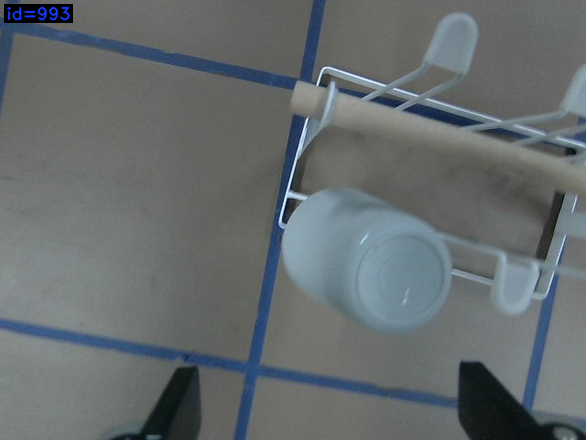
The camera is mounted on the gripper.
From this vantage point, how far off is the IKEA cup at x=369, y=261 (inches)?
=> 7.6 inches
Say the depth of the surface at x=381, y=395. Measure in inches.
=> 14.1 inches
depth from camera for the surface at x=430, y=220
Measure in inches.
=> 13.9 inches
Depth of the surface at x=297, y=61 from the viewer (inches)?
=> 13.5 inches
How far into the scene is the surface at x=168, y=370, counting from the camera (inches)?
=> 13.8 inches
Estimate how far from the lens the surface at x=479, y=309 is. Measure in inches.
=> 14.1 inches
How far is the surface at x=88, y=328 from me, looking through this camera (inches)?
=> 13.7 inches
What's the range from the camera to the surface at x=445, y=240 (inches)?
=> 13.9 inches
